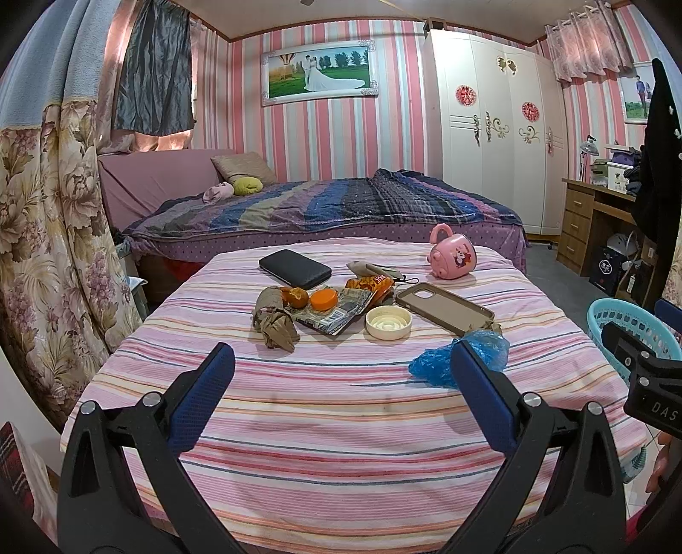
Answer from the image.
Distance of the spot at (291, 105) from the lens?
[A] 1.24 m
[B] 0.59 m
[C] 2.57 m
[D] 0.29 m
C
Work out how far the spot at (315, 318) is from the camera's viewpoint.
[A] 0.16 m
[B] 0.77 m
[C] 0.35 m
C
what is distance of the spot at (302, 145) to the camera
[A] 0.74 m
[B] 1.43 m
[C] 5.35 m
[D] 2.76 m
D
